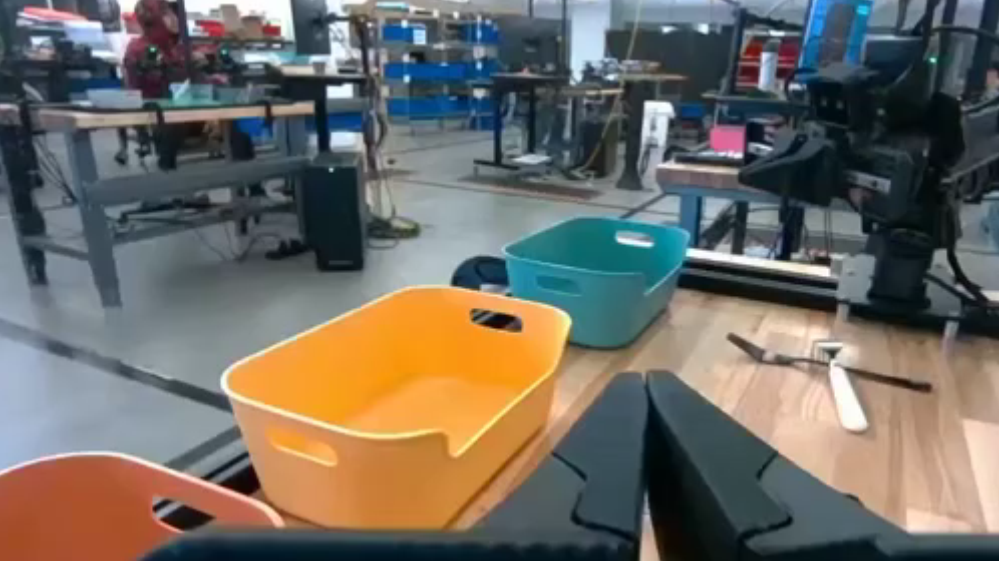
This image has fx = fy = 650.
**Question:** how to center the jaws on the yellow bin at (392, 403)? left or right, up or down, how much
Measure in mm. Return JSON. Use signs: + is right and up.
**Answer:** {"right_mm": -158, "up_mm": -188}

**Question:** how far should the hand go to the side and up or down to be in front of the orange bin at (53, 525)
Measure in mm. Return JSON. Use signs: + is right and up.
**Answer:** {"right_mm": -244, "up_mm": -136}

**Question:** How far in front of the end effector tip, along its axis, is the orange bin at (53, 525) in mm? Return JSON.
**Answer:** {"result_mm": 130}

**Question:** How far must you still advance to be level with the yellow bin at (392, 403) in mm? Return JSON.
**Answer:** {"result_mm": 327}

